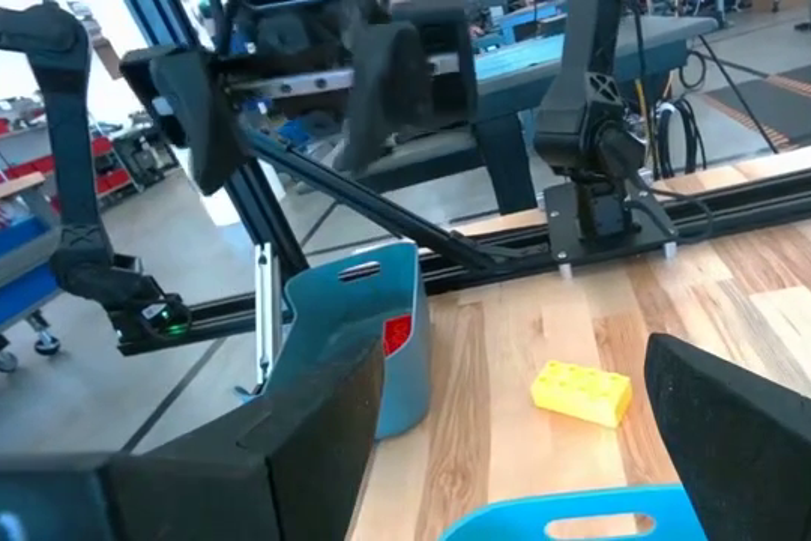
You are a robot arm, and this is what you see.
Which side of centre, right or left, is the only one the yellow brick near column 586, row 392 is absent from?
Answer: left
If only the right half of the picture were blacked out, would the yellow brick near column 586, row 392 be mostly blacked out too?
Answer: yes
